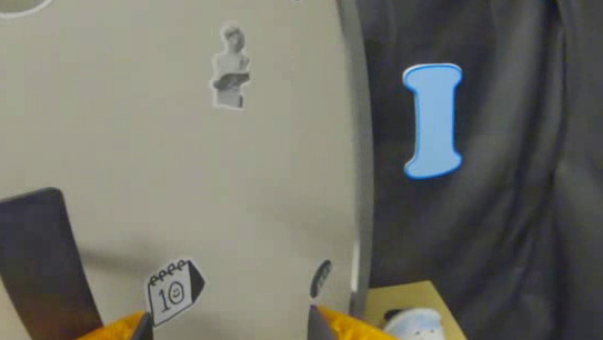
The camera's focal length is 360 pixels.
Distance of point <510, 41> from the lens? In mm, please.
843 millimeters.

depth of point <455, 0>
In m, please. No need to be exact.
0.83 meters.

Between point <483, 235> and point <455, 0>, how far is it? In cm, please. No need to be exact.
81 centimeters.

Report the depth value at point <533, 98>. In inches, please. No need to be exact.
34 inches.

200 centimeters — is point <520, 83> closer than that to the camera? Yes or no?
Yes.

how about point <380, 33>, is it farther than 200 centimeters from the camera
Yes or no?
No.

